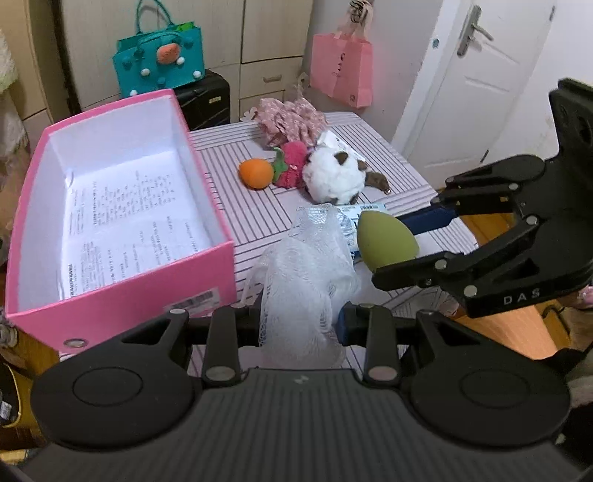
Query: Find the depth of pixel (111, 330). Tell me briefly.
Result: I'd estimate 0.19 m.
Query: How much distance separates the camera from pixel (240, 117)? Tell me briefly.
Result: 1.28 m from the camera.
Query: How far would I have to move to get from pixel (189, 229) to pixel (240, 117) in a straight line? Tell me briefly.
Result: Estimated: 1.12 m.
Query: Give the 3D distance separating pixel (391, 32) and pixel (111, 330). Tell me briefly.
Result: Looks like 1.07 m.
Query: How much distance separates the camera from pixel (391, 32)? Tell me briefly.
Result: Around 0.75 m.
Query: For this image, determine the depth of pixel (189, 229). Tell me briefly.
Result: Close to 0.31 m.
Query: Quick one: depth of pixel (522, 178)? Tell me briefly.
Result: That's 0.15 m.
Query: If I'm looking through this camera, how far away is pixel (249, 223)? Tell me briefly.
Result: 0.34 m, roughly.
